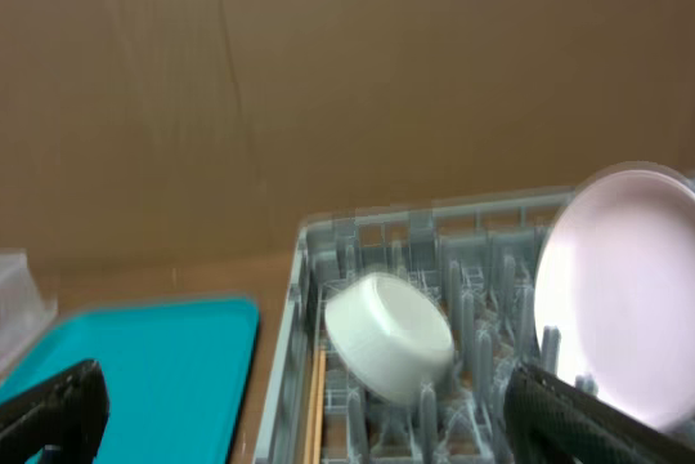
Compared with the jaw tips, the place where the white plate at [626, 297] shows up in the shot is higher.
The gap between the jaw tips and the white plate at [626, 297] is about 335 mm.
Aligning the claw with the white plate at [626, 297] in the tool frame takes 247 mm right and 108 mm down.
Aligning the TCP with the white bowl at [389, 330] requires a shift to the right.
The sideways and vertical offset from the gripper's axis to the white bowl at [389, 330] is 64 mm right and 131 mm down.
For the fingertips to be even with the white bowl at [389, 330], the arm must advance 187 mm.
